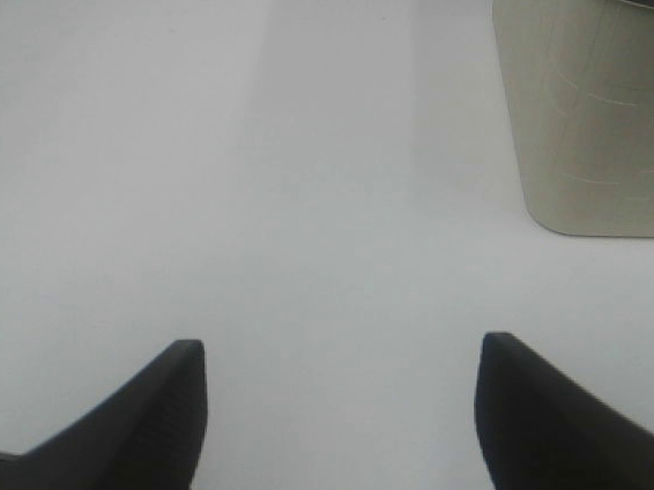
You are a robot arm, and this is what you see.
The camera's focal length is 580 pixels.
L/R offset to the beige bin at pixel (x=602, y=121) from the tips (mm)? Return JSON. Count right as positive.

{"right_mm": 156}

How far up or down in the gripper frame must the TCP shift to be aligned with the beige bin at pixel (x=602, y=121) (mm)? Return JSON. Positive means down.

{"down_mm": -10}

Tell me how much farther the gripper must advance to line up with the beige bin at pixel (x=602, y=121). [mm] Return JSON.

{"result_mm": 227}

